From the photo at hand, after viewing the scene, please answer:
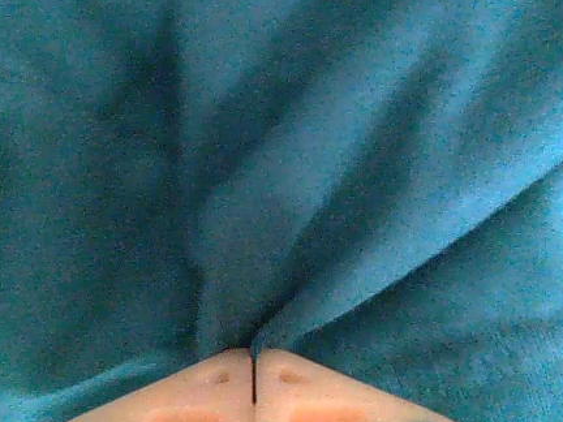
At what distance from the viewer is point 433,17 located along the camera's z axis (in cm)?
9.0

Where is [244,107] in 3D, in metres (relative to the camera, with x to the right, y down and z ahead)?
(-0.007, -0.019, 0.091)

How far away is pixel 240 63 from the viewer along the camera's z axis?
3.47 inches

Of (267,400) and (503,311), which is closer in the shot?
(267,400)

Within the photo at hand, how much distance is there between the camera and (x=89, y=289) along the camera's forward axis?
0.307ft

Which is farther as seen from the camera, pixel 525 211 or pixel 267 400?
pixel 525 211

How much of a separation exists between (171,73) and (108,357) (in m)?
0.054

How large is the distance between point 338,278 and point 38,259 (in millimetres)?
55

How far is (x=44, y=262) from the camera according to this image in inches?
3.51

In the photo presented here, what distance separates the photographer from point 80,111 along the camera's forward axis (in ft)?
0.282

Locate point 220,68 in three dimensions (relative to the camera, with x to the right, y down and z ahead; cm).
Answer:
(-1.1, -2.5, 8.8)

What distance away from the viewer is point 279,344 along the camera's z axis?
9.6cm

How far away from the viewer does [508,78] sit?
95 millimetres

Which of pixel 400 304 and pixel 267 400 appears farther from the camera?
pixel 400 304

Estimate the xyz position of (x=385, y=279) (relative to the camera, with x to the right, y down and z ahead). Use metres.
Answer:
(0.020, 0.013, 0.099)

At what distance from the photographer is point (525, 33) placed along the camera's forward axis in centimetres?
9.4

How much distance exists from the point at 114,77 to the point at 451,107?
0.200 ft

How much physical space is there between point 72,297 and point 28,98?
3.7 centimetres

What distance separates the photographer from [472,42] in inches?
3.62

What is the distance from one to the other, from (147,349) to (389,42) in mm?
72
